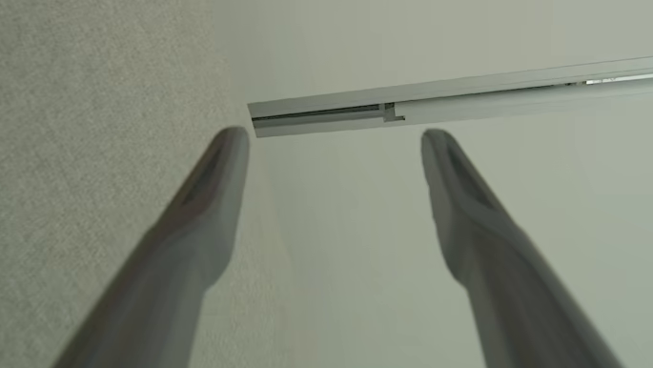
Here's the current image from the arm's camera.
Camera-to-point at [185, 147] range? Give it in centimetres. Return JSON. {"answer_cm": 30}
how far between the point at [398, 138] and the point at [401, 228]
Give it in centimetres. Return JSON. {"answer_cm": 19}
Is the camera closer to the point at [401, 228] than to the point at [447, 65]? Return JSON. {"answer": false}
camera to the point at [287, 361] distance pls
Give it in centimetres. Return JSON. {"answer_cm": 49}
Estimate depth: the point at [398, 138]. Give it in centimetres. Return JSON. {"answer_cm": 79}
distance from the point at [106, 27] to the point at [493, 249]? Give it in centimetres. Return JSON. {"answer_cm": 22}
